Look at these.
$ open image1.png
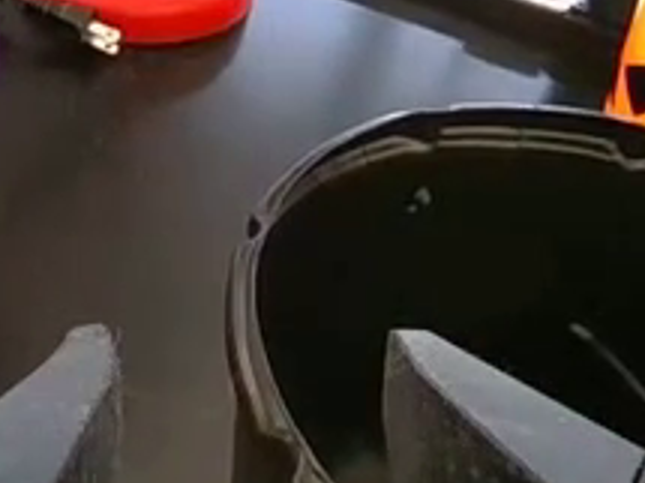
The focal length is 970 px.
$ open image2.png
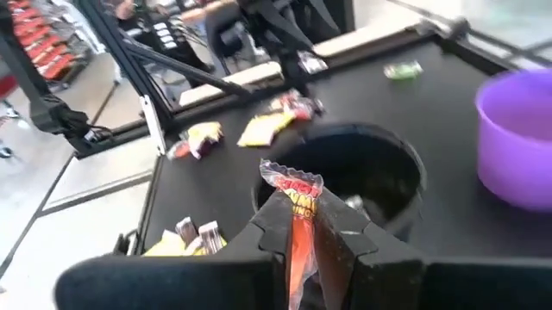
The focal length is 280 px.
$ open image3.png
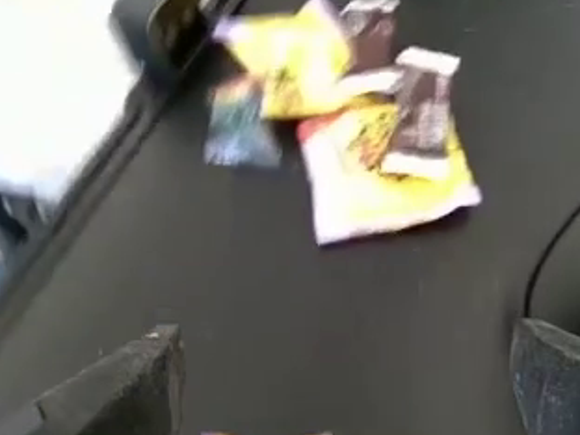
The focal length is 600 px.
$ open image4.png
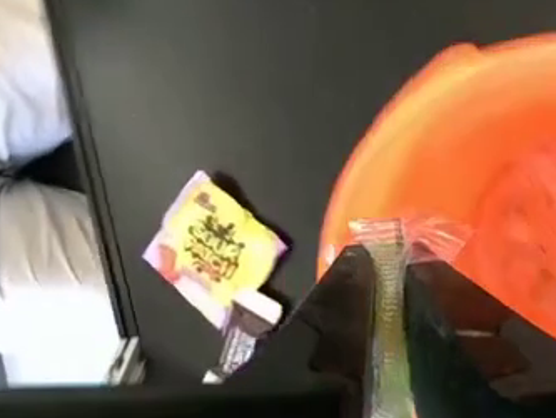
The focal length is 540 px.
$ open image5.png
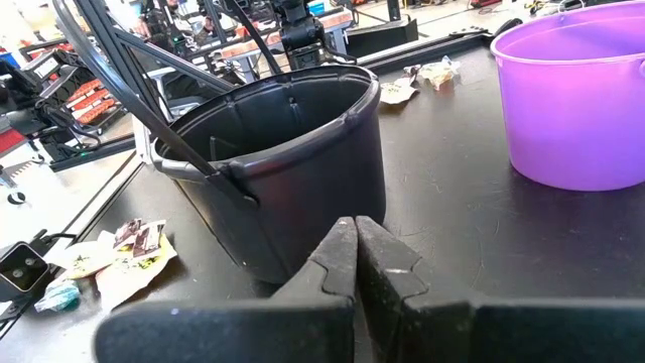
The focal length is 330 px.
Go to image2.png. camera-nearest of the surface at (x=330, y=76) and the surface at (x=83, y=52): the surface at (x=330, y=76)
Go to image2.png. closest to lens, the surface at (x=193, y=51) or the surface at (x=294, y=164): the surface at (x=294, y=164)
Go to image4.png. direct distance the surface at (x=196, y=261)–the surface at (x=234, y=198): 4.5 centimetres
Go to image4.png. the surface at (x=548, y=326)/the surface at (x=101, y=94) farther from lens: the surface at (x=101, y=94)
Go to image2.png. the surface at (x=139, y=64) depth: 64.4 centimetres
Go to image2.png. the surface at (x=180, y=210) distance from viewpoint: 51.3 centimetres
